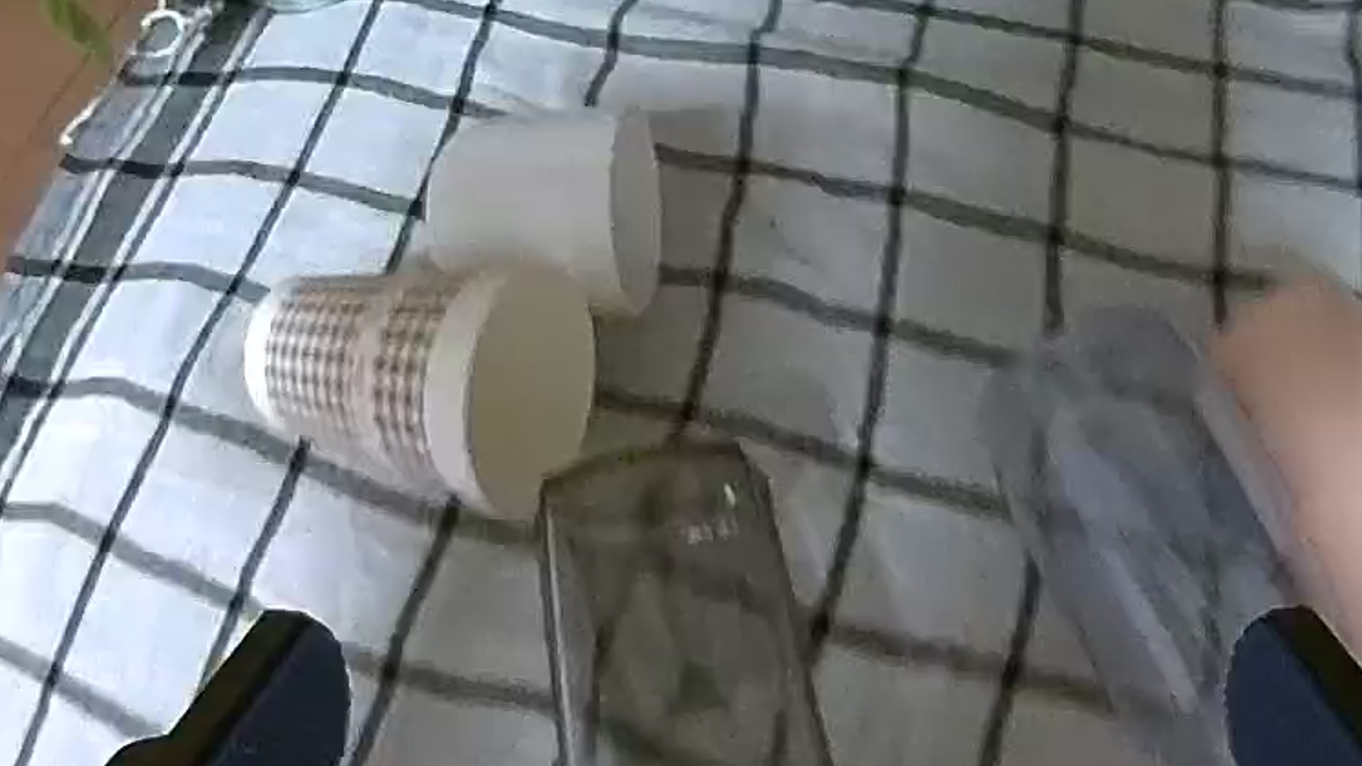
If the white cup at (560, 189) were slid to the brown-patterned paper cup at (457, 386), which way would it move in the image, down or up? down
Is the brown-patterned paper cup at (457, 386) too wide for the robot's fingers, which open to 2 centimetres? (yes/no) Yes.
In this wrist photo, which way must the brown-patterned paper cup at (457, 386) be shifted sideways to sit at the horizontal centre? right
